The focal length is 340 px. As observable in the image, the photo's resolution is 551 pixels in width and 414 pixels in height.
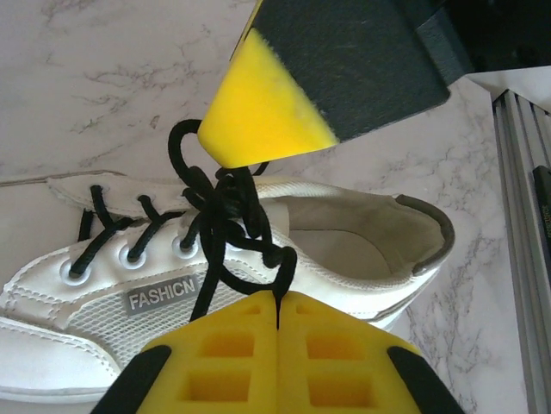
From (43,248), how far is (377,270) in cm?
16.3

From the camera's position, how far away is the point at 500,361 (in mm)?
227

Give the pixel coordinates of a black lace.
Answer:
(206, 289)

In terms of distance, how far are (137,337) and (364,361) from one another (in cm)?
9.2

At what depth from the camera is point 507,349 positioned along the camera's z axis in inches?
9.24

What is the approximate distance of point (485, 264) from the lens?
0.28m

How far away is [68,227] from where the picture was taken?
0.414ft

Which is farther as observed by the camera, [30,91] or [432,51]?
[30,91]

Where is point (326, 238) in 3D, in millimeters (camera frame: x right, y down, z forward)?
(30, 19, 193)

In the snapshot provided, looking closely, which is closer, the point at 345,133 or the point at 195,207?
the point at 345,133

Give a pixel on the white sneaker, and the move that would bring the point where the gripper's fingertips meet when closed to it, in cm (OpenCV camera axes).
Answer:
(344,246), offset (4.0, -0.6, 9.9)

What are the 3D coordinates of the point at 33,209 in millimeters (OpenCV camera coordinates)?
(-92, 1, 127)

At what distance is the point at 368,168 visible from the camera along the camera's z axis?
29.9cm

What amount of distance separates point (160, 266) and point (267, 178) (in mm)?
54

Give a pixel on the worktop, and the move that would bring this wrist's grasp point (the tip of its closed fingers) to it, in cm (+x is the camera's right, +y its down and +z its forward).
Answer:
[104,86], offset (-12.5, -11.7, 15.0)

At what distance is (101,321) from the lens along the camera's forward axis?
0.12 meters

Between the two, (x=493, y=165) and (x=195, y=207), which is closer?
(x=195, y=207)

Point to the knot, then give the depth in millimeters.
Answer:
(230, 207), 111 millimeters

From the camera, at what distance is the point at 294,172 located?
0.861ft

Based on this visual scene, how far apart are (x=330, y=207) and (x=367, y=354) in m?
0.11

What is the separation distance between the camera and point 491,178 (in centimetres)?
36.6
